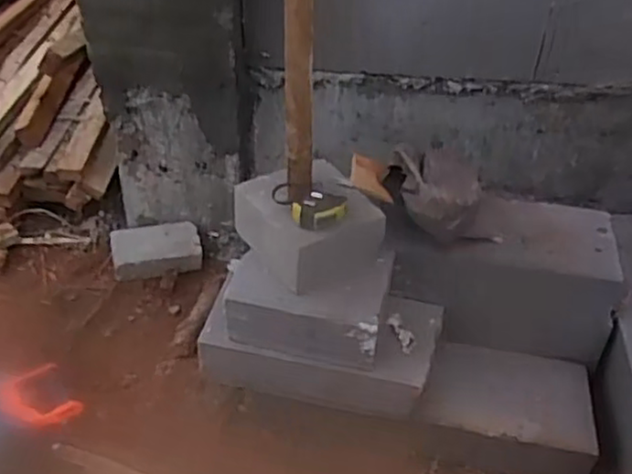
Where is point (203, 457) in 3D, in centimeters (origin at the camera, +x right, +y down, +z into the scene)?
(-19.9, 39.1, 121.3)

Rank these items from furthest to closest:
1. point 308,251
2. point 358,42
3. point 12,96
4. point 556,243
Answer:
1. point 12,96
2. point 358,42
3. point 556,243
4. point 308,251

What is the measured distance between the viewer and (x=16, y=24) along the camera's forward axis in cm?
239.7

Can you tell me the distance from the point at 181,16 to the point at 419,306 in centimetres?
73.3

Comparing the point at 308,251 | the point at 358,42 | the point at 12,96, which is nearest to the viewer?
the point at 308,251

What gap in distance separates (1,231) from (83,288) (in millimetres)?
288

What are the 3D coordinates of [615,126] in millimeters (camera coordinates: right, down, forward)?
(633, -234, 1494)

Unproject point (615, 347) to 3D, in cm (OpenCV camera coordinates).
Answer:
(53.8, 19.8, 126.8)

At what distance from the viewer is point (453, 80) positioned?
1.460 m

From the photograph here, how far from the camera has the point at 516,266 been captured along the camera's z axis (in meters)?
1.207

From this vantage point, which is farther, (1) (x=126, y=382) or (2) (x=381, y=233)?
(1) (x=126, y=382)

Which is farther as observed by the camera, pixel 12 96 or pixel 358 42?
pixel 12 96

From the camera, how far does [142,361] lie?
55.00 inches

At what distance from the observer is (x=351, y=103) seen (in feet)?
5.000

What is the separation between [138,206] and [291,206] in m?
0.672

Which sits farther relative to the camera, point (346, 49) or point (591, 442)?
point (346, 49)

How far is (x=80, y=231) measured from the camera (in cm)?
174.7

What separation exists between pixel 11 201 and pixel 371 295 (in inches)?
40.48

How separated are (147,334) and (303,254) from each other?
52.3cm

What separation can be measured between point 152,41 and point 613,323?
1032 millimetres

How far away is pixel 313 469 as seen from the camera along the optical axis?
1.214 meters

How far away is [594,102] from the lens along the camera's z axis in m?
1.471

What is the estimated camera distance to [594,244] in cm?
123.1
